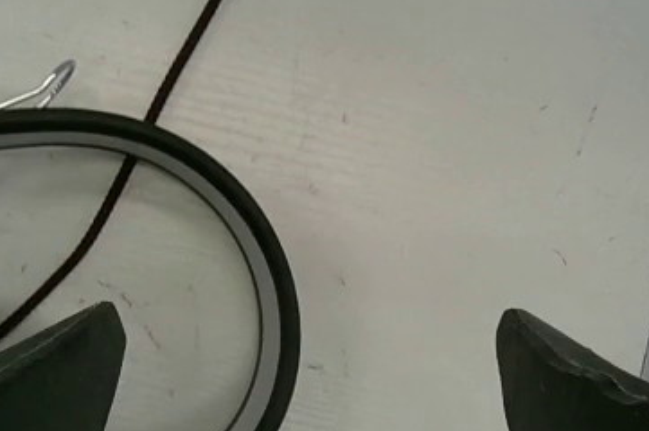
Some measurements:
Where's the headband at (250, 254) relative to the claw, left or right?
Left

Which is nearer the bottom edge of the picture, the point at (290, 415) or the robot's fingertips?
The point at (290, 415)

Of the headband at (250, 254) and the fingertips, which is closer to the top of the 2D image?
The headband at (250, 254)

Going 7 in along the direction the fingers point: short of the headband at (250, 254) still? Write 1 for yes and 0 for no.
0

